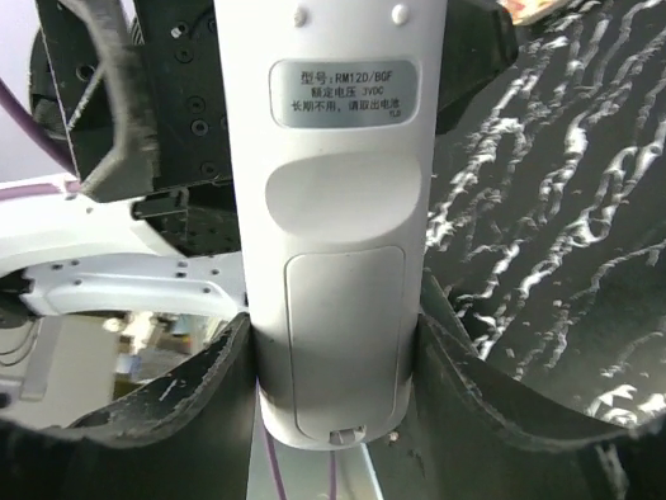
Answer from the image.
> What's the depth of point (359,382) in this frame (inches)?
5 inches.
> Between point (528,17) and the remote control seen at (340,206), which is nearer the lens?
The remote control seen at (340,206).
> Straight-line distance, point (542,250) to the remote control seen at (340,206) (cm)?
32 centimetres.
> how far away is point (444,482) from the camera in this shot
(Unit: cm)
10 centimetres.
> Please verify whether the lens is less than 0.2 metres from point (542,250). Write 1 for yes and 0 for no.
0
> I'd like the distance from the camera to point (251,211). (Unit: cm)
11 centimetres.
